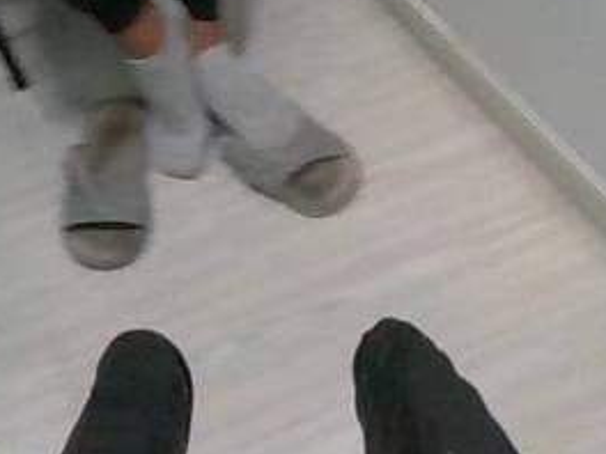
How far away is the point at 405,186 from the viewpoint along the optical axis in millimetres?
1064

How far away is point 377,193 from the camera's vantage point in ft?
3.479

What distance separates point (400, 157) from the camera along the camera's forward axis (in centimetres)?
109.2

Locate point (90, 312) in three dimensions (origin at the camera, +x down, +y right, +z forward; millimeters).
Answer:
(95, -232, 998)

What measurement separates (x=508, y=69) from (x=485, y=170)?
0.112 metres

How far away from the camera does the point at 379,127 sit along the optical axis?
1126 millimetres

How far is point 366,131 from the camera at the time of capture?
44.32 inches

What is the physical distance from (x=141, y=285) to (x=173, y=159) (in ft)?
0.588

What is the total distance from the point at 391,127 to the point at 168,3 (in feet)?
0.975

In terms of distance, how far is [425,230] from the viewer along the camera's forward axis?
1.022m

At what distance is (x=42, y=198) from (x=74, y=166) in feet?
0.200

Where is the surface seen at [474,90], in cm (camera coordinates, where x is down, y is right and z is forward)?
(-15.7, 19.6, 112.1)

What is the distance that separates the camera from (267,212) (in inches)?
41.78

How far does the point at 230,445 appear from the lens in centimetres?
87.8

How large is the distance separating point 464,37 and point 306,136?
0.684ft

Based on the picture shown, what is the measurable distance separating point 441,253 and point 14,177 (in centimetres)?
53.3

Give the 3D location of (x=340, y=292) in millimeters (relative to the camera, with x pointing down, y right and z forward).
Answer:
(69, 37, 979)

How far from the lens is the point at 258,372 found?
926 millimetres
